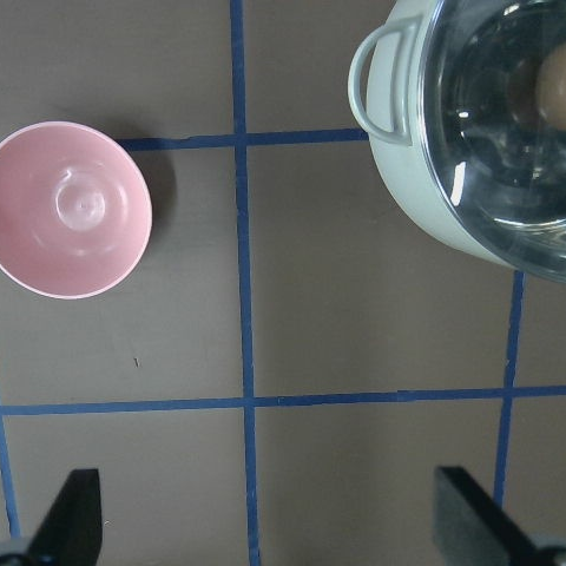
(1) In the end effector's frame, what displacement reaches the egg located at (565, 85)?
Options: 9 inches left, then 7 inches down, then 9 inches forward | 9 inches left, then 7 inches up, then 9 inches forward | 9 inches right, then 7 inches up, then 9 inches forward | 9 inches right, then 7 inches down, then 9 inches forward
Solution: 9 inches right, then 7 inches up, then 9 inches forward
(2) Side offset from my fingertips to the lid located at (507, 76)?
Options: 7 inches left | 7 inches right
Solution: 7 inches right
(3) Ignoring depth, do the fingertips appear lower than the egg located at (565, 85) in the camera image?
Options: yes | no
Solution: yes
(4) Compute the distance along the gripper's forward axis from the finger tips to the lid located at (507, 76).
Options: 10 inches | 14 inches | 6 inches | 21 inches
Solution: 10 inches
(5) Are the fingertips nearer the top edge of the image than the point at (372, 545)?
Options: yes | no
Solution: yes
